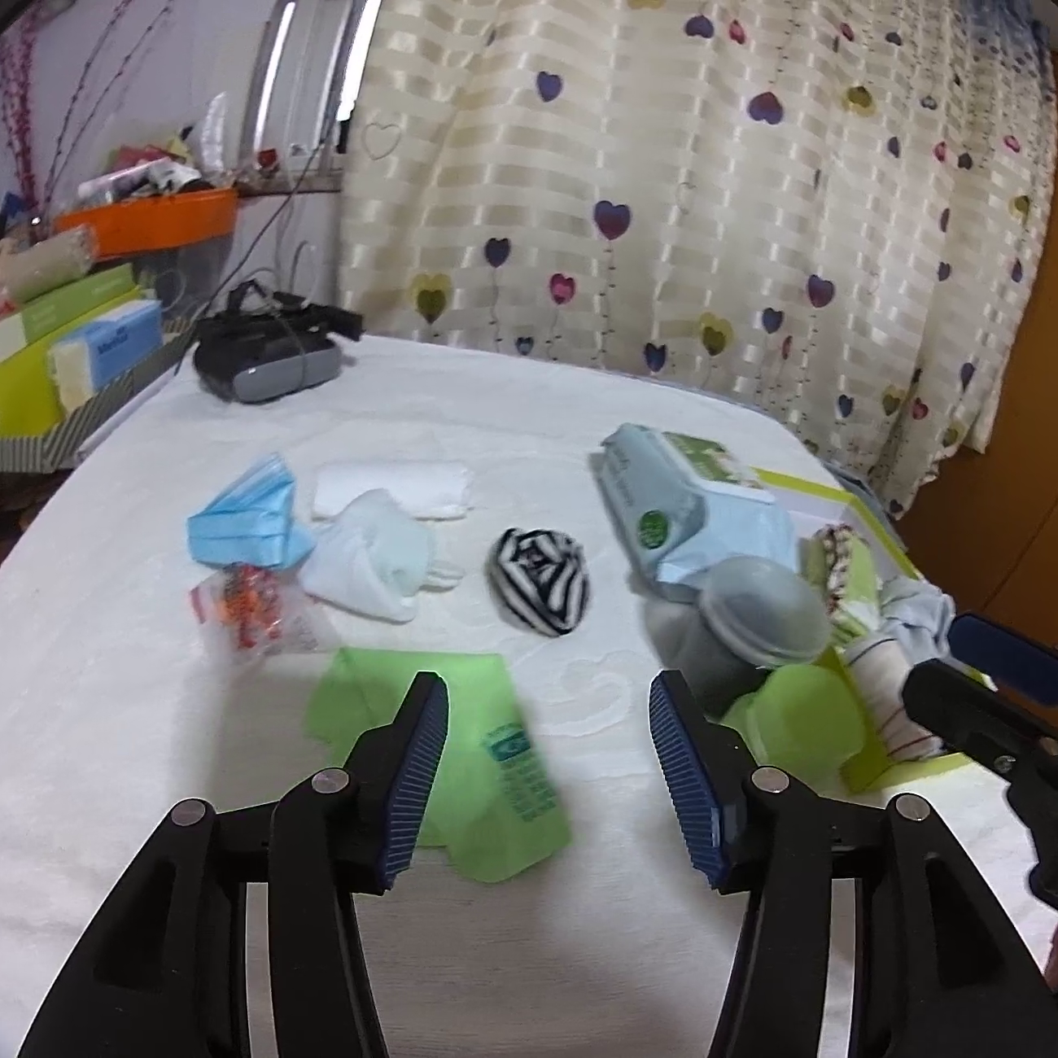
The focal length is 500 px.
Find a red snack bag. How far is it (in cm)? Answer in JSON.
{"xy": [249, 607], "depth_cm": 19.4}
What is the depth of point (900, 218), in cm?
59.7
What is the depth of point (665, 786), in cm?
20.0
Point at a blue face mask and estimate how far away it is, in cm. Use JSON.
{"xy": [247, 522], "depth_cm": 20.1}
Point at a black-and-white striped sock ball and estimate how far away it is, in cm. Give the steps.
Pixel: (540, 588)
Edges: (522, 630), (553, 530)
Span in pixels = sqrt((553 - 522)**2 + (630 - 530)**2) = 105 px
Physical span ~ 5.7 cm
Depth = focal length * physical span / span in pixels = 500 * 5.7 / 105 = 27.1 cm
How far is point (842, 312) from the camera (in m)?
0.75
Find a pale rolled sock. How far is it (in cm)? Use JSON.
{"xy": [893, 683], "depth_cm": 20.9}
